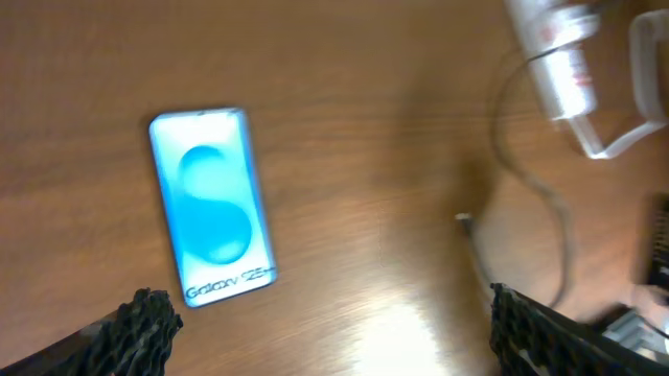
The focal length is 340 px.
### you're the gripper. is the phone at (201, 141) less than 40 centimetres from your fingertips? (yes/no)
Yes

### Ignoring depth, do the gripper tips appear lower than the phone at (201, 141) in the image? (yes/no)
Yes

